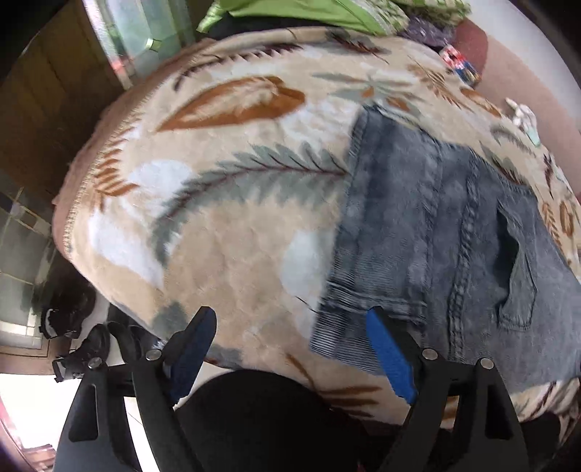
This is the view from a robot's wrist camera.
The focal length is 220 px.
how much farther the point at column 137, row 187 is than the point at column 345, row 400 = 2.7cm
the beige leaf-patterned blanket near column 225, row 225 depth value = 15.5cm
the point at column 177, row 94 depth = 20.6cm
the point at column 359, row 322 distance from lens = 10.8cm
